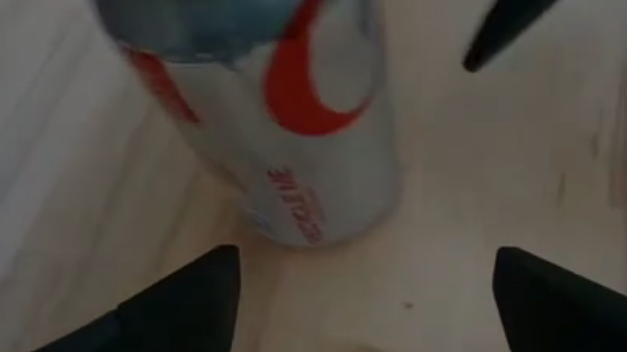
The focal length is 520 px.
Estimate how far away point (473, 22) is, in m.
0.233
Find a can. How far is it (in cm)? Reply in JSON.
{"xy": [250, 68], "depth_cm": 10.7}
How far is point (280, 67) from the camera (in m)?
0.109
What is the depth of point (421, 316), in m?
0.174
